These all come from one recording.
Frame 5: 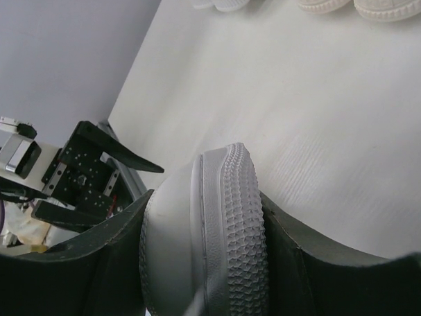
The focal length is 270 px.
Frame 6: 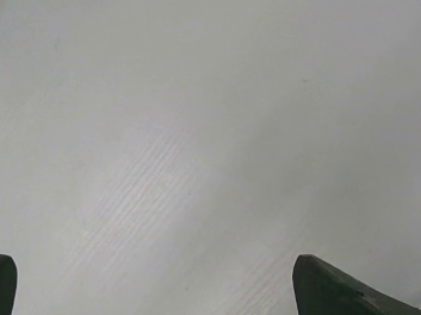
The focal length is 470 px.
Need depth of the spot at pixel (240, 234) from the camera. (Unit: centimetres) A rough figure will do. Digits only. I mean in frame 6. 32
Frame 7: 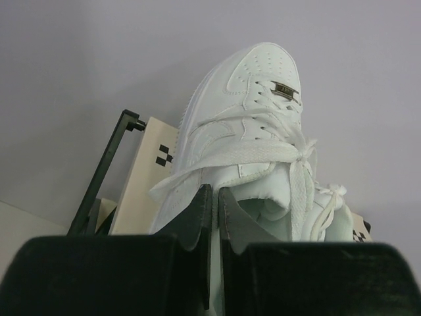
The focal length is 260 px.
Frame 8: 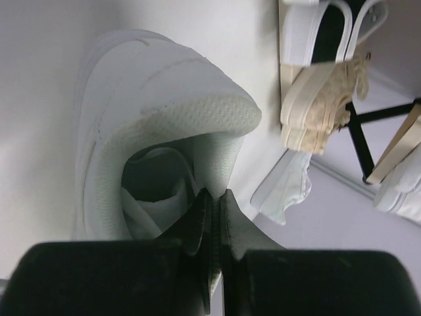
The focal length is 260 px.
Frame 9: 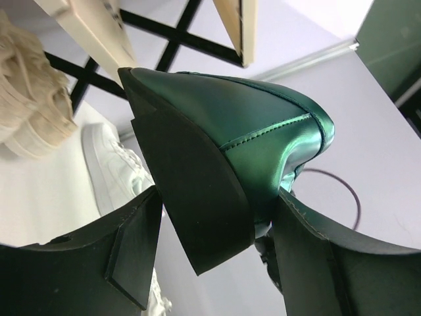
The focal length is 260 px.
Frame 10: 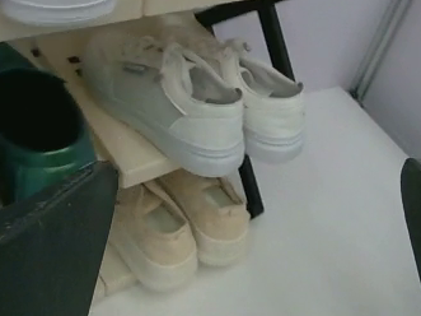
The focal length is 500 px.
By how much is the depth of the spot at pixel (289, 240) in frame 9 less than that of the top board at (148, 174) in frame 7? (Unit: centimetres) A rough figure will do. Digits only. 19
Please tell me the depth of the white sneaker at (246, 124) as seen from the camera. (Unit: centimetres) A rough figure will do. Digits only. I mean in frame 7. 16
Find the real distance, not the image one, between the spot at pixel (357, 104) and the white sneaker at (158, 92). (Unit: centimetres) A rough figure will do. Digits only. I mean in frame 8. 75
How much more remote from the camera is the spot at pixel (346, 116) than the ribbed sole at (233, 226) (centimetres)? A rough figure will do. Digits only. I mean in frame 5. 20
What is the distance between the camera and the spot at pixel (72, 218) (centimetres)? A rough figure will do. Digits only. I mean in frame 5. 33
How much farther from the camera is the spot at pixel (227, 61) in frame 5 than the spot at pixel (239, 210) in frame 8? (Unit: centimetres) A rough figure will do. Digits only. 37
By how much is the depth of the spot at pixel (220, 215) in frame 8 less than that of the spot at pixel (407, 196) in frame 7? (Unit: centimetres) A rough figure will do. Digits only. 39
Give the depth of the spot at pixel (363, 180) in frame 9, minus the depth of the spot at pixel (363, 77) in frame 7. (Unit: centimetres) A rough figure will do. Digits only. 42
